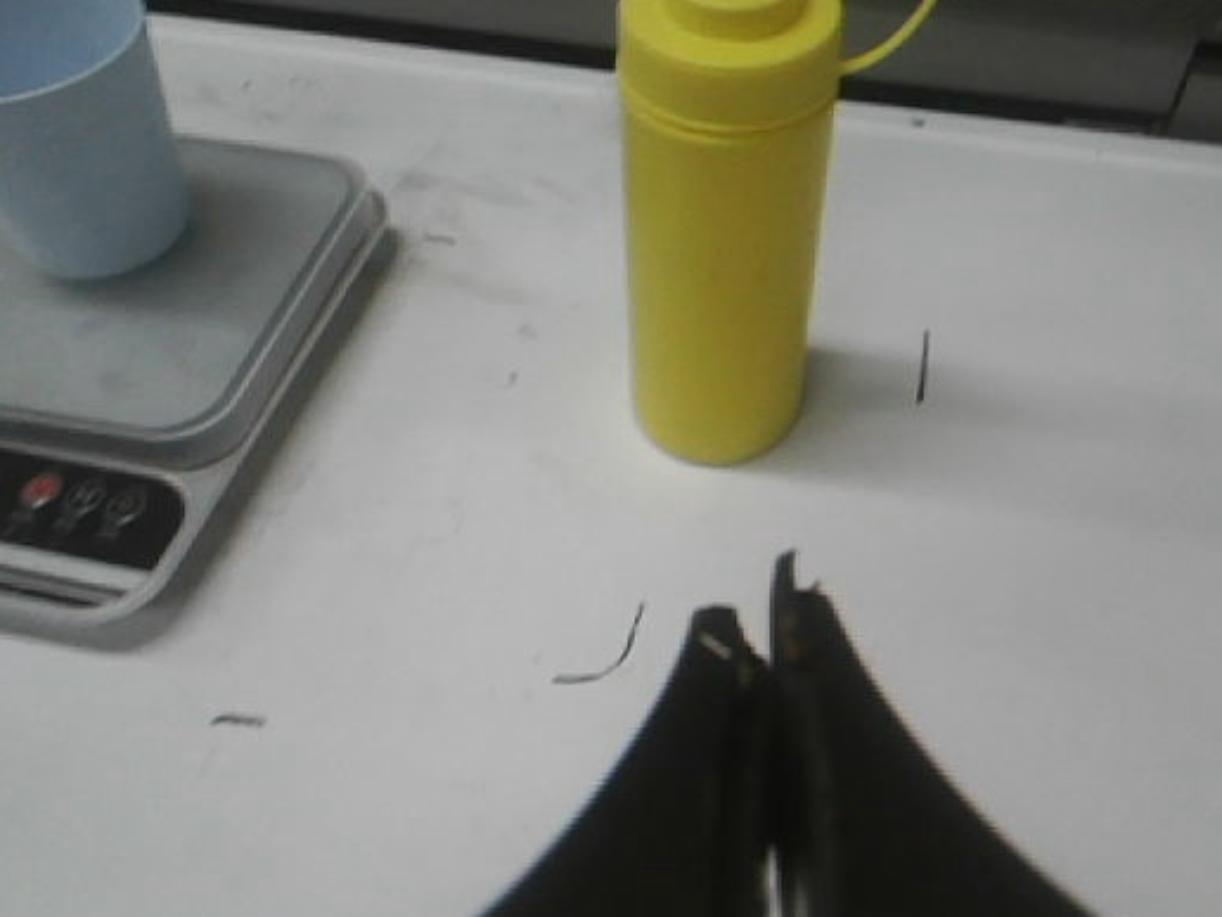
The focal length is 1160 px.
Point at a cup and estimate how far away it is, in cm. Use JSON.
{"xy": [91, 193], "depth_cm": 37.9}
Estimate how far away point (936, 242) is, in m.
0.506
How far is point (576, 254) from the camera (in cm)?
49.1
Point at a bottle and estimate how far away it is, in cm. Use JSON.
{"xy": [732, 20], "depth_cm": 29.8}
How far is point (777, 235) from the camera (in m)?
0.340
